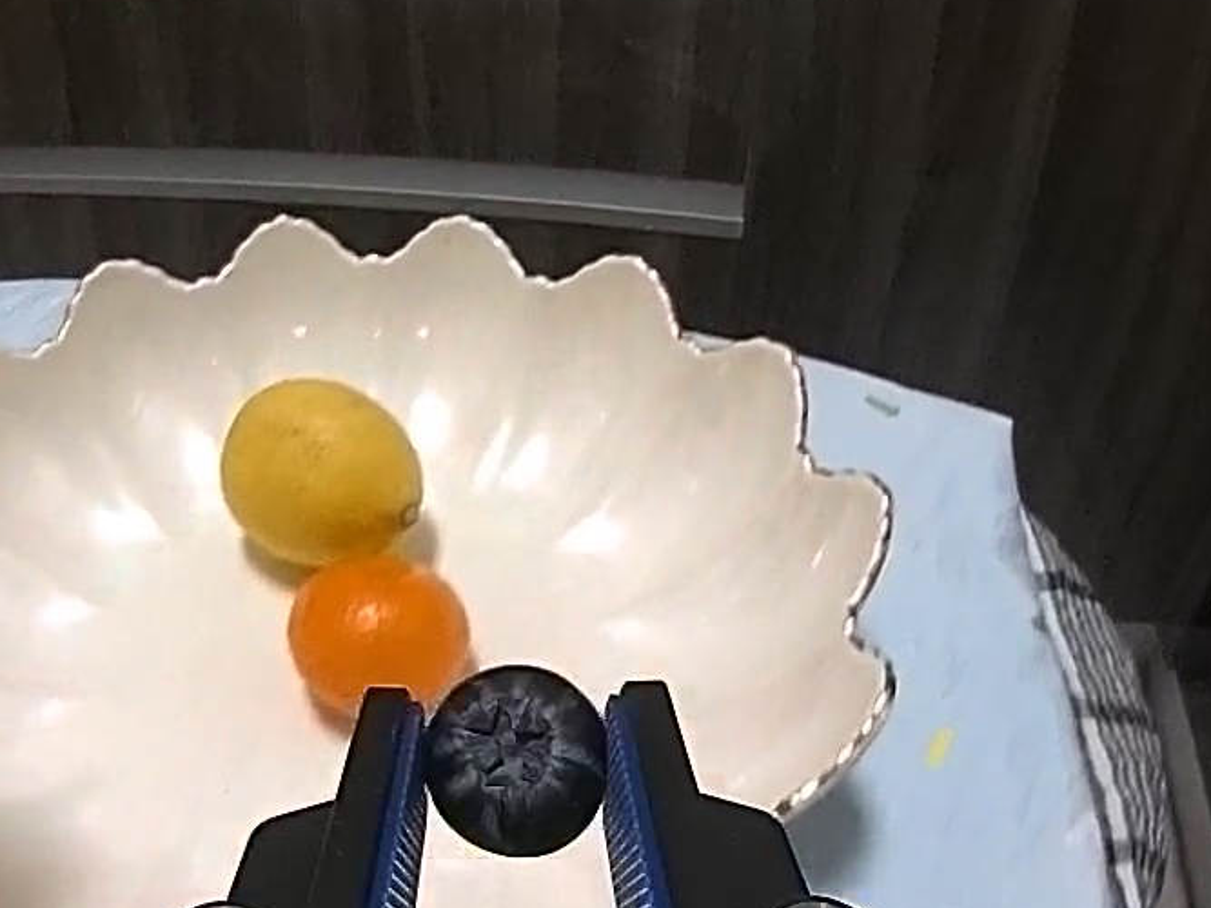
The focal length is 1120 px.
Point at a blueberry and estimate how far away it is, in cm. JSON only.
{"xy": [518, 759], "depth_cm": 11.4}
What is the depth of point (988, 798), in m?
0.26
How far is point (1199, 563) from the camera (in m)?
0.75
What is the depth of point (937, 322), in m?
0.69
